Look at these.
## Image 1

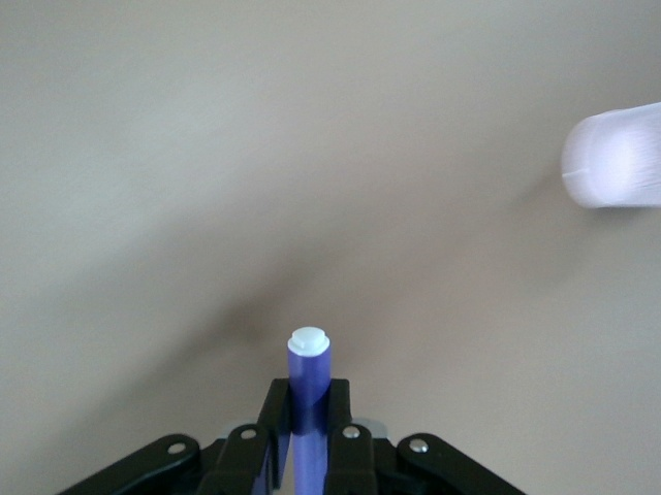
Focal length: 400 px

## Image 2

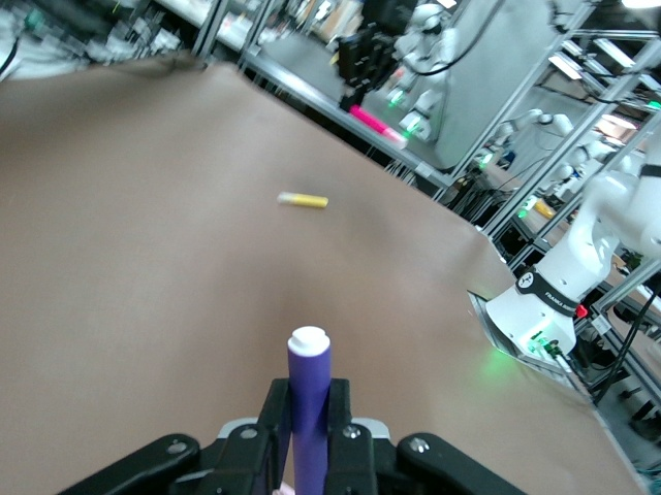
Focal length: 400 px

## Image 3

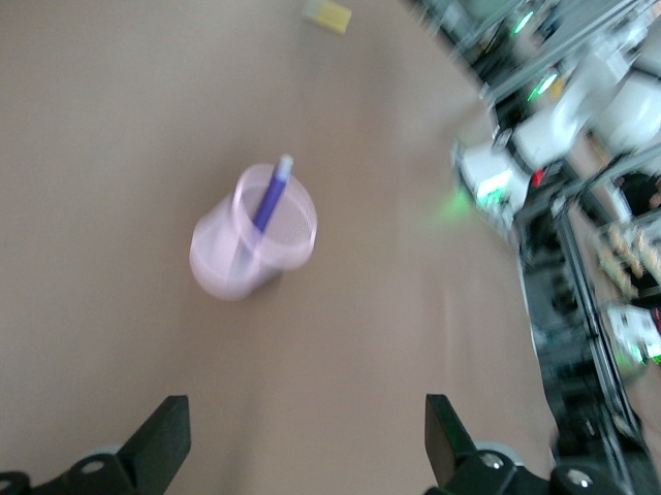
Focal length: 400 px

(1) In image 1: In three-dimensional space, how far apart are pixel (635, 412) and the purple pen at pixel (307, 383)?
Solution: About 40.9 cm
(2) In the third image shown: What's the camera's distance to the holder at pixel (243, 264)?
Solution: About 36.6 cm
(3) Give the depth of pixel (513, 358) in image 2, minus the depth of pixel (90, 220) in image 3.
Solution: 44.3 cm
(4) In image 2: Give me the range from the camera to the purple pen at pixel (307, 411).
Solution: About 14.8 cm
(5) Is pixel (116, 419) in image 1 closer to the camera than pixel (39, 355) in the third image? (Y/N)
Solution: Y
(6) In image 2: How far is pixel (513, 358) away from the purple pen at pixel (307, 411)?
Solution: About 75.5 cm
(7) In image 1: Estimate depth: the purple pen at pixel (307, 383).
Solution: About 14.7 cm
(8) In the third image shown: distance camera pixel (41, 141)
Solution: About 34.6 cm
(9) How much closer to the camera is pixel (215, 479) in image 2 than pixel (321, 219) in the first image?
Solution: 17.7 cm
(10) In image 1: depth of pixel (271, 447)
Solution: About 12.3 cm
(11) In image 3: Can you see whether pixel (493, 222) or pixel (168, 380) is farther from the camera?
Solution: Pixel (493, 222)
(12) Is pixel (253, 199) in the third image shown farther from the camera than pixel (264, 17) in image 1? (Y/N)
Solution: Y
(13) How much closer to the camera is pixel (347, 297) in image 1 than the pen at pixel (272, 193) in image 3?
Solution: 6.7 cm
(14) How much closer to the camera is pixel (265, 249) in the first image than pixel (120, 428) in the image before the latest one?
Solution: 5.3 cm
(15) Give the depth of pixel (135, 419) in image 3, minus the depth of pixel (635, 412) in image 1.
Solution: -8.5 cm
